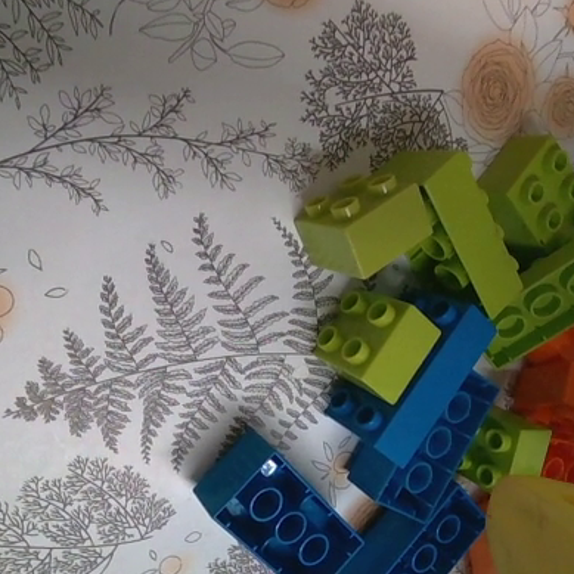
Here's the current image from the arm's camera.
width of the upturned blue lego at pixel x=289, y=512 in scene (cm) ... 3.1
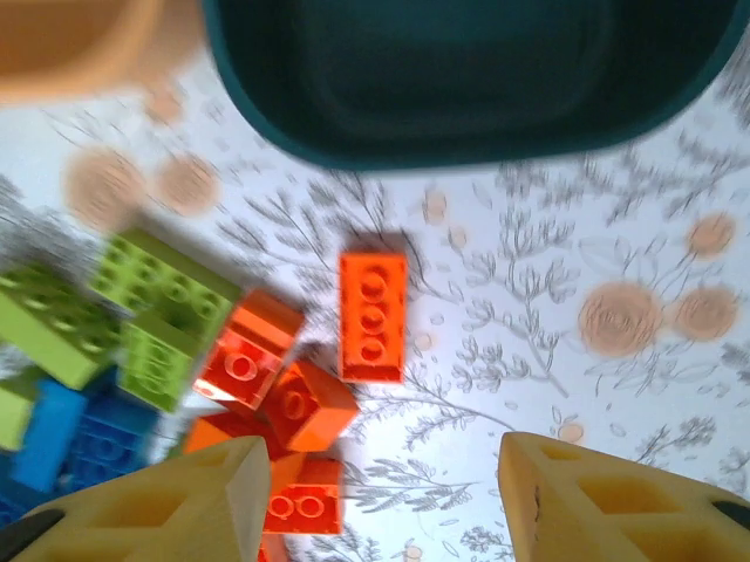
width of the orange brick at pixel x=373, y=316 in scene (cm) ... 3.2
